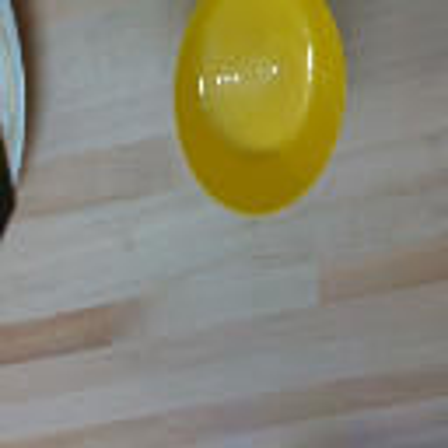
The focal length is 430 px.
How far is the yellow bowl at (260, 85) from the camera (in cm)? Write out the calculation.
Physical size ≈ 11.7 cm
Edge pixels: (176, 106), (341, 106)
Size in pixels = 341 - 176 = 165 px
Distance from the camera = focal length · physical size / size in pixels = 430 · 11.7 / 165 = 30.5 cm
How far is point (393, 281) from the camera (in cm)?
39.1
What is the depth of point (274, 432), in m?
0.459
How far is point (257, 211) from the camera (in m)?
0.318
